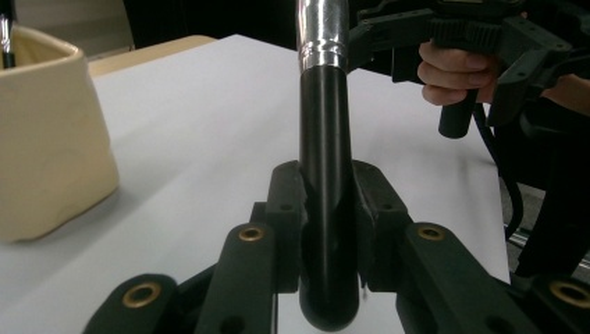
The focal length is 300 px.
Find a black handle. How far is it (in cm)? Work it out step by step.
Pixel: (455, 114)
Opposite edges: (442, 108), (470, 115)
Apparent size = sqrt((470 - 442)**2 + (115 - 108)**2) = 29 px
Physical size ~ 2.3 cm
Distance from the camera = focal length * physical size / apparent size = 300 * 2.3 / 29 = 23.8 cm
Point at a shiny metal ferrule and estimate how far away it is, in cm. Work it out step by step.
Pixel: (322, 14)
Opposite edges: (298, 36), (347, 36)
Apparent size = 347 - 298 = 49 px
Physical size ~ 1.5 cm
Distance from the camera = focal length * physical size / apparent size = 300 * 1.5 / 49 = 9.2 cm
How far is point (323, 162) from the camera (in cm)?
8.2
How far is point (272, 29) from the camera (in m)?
1.14
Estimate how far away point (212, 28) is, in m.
1.33
